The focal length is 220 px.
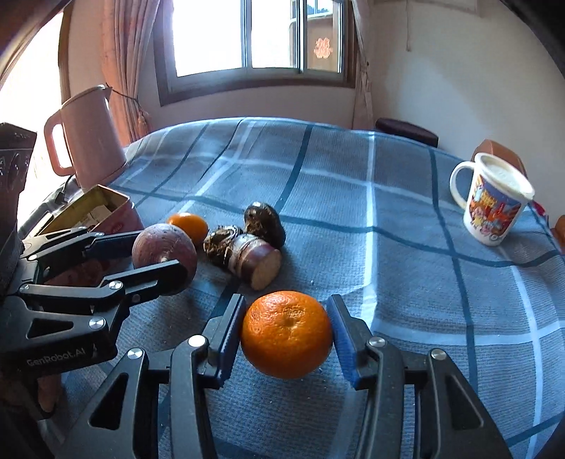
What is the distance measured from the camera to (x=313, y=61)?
1.38m

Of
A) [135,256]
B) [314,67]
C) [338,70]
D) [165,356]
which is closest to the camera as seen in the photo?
[165,356]

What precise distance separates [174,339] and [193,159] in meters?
0.30

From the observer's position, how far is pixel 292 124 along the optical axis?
0.32m

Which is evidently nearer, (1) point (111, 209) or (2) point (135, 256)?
(2) point (135, 256)

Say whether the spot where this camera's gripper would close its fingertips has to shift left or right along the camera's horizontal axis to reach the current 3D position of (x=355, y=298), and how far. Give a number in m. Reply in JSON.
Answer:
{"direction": "right", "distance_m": 0.050}

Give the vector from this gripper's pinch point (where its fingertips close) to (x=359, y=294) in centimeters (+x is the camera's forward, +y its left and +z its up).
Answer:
(2.0, -5.3, -0.1)

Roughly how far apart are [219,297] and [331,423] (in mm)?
118

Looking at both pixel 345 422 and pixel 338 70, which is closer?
pixel 345 422

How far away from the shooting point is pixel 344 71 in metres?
1.56

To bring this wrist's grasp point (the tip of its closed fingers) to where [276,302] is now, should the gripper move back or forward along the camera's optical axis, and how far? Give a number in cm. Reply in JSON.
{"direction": "back", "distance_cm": 2.9}

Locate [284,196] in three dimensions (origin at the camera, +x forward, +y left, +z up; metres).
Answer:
(0.257, 0.001, 0.056)

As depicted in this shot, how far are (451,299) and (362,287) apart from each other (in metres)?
0.09

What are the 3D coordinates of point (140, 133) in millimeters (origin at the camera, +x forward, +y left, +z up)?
(768, 694, 528)

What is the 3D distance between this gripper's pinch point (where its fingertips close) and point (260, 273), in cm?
3.0

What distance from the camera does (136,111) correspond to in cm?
70.4

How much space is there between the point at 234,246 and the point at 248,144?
0.24 m

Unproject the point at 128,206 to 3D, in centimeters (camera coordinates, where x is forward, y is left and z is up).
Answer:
(18.0, 16.1, 3.8)

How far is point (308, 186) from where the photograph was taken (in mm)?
268

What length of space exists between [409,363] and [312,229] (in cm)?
15.9

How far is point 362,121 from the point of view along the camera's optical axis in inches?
74.49

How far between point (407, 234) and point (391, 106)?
2357mm

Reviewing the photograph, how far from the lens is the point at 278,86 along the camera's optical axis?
48.75 inches

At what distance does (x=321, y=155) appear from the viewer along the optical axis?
299 mm

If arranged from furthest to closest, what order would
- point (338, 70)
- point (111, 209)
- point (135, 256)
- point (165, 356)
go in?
point (338, 70) > point (111, 209) > point (135, 256) > point (165, 356)

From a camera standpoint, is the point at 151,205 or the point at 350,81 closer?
the point at 151,205

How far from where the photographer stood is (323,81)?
1447mm
